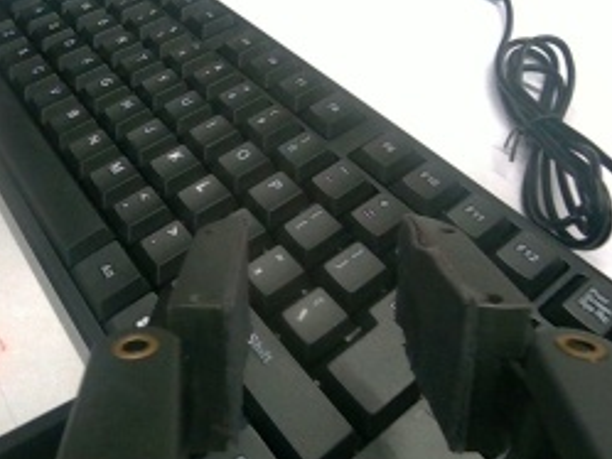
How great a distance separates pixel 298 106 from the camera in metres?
0.202

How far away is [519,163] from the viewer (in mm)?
213

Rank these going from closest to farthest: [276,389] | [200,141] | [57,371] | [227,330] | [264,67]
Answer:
[227,330] → [276,389] → [57,371] → [200,141] → [264,67]

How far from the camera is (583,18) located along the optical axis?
0.909 feet

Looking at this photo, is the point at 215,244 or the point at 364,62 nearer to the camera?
the point at 215,244

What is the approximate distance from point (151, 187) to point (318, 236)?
60 millimetres

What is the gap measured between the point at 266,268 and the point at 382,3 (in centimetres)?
19.3

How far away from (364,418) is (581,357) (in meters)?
0.071

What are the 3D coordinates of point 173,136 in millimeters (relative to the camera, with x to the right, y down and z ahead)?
(-48, -34, 191)

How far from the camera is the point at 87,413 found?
6.0cm

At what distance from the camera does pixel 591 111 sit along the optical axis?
0.232 metres

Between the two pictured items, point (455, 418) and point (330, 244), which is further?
point (330, 244)

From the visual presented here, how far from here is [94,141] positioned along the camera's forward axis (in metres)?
0.191

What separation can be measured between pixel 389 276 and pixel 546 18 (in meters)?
0.197

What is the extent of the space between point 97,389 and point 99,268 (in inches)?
3.99

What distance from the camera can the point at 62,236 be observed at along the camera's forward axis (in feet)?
0.547

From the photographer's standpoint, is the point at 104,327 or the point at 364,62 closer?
the point at 104,327

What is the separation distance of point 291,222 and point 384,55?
130 mm

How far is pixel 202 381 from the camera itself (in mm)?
78

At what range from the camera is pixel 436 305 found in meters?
0.084

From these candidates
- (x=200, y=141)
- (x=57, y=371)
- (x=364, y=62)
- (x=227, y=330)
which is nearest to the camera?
(x=227, y=330)

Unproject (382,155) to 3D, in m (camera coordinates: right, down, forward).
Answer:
(0.025, -0.025, 0.181)

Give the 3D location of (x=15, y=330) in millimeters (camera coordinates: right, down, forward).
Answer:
(-93, 32, 166)
